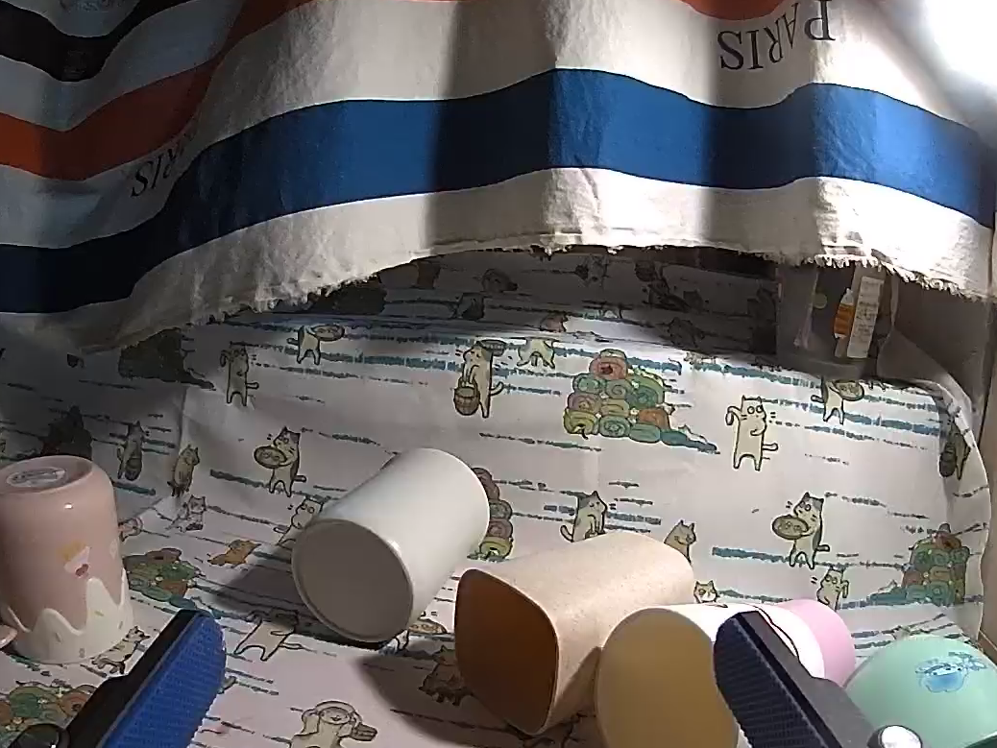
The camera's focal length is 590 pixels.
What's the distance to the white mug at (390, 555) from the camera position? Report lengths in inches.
11.0 inches.

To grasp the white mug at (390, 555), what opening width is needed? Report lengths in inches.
2.7 inches.

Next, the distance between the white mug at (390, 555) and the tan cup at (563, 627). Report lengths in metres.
0.097 metres.

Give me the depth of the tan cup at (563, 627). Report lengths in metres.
0.221 metres.

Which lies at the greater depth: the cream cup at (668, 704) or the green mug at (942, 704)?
The cream cup.

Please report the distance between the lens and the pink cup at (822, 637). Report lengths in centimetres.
21.3 centimetres.

